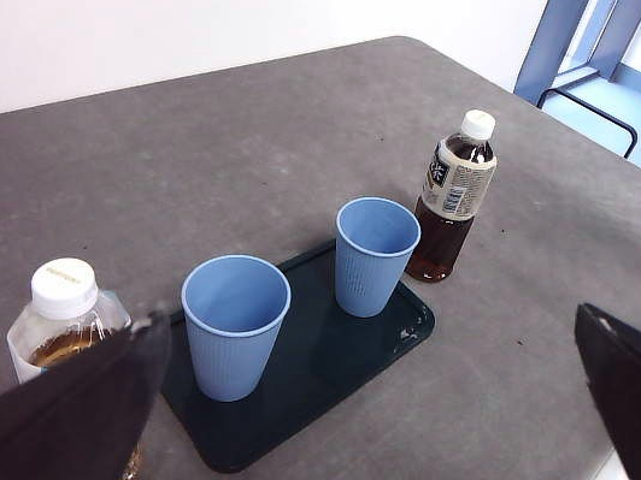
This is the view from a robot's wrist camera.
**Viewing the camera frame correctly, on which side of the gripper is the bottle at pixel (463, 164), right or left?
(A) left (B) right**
B

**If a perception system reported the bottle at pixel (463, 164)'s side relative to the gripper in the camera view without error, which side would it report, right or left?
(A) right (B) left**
A

